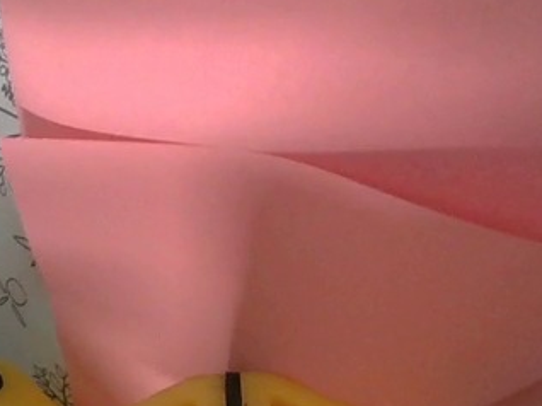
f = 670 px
The camera's distance to the spot at column 9, row 278 is greater than its distance to the spot at column 486, row 304 by 54 mm.
The camera's distance to the spot at column 5, row 104 is greater than its distance to the spot at column 249, row 92 by 30 mm.
The distance between the lens and the spot at column 283, row 244 is 82 mm.
In the real scene, the spot at column 283, row 244 and the spot at column 486, row 304 are separated by 24 mm, point to point.
From the lens, the spot at column 162, row 0 is about 81 mm away.
The spot at column 9, row 278 and the spot at column 67, row 149 are 37 mm apart.
